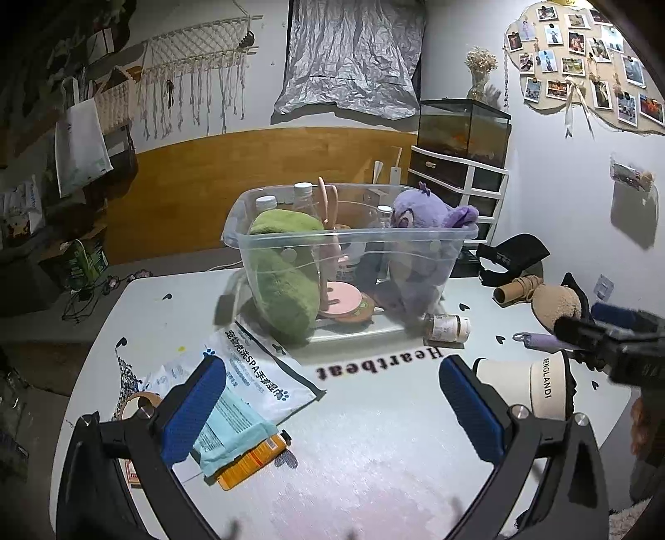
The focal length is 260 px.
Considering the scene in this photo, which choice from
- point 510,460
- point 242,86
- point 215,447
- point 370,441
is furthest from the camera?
point 242,86

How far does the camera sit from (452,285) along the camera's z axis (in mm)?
582

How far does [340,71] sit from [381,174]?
1.778 feet

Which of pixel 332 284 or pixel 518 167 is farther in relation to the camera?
pixel 518 167

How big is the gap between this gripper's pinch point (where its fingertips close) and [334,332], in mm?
322

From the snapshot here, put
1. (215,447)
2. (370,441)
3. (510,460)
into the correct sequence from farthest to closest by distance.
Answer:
(370,441)
(215,447)
(510,460)

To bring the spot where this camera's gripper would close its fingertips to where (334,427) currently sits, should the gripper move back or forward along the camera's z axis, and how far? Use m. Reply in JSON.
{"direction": "forward", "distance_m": 0.171}

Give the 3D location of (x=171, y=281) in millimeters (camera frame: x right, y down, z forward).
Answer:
(-408, -8, 564)

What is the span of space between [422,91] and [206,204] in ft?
4.010

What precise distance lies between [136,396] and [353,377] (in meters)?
0.341

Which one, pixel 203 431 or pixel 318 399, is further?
pixel 318 399

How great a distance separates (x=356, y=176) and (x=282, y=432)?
43.23 inches

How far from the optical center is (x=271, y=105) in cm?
86.8

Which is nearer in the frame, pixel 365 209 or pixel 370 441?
pixel 370 441

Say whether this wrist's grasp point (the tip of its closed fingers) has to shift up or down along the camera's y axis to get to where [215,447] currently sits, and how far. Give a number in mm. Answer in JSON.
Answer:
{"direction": "down", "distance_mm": 149}

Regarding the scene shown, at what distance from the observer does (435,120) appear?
694 mm

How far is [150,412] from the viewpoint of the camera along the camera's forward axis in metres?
0.062

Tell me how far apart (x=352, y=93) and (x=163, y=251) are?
1186 mm

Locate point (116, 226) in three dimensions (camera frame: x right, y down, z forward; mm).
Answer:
(-1095, -302, 941)

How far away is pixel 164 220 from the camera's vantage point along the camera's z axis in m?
1.013

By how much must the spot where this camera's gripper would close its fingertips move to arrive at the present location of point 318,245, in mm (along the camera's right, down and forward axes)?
(-15, -84, 181)

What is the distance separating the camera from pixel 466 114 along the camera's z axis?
55.0 centimetres

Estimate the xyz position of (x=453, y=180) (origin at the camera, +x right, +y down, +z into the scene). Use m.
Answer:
(0.377, -0.323, 0.673)

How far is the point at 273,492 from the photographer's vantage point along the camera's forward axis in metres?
0.220

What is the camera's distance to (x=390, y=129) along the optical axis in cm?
101.6

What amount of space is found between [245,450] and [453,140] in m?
0.902

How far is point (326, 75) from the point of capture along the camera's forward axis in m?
0.855
